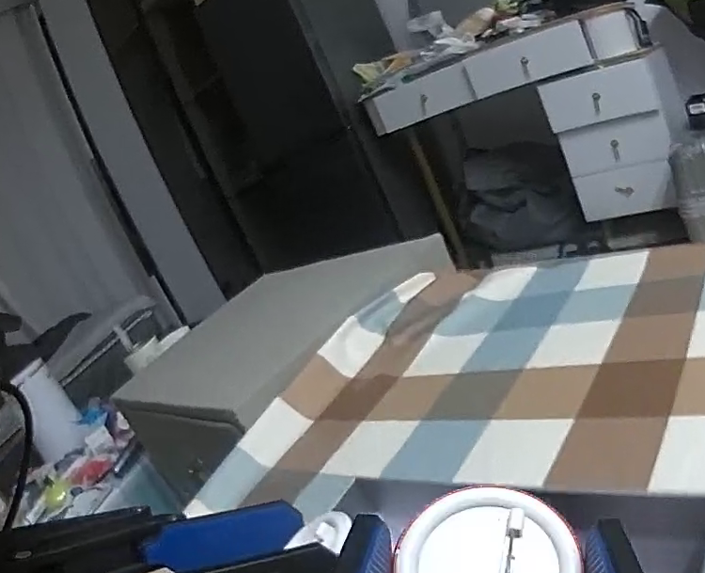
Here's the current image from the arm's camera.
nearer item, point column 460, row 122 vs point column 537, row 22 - Point column 537, row 22.
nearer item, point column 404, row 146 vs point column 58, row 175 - Point column 404, row 146.
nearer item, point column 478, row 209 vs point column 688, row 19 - Point column 688, row 19.
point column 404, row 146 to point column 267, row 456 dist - 1.8 m.
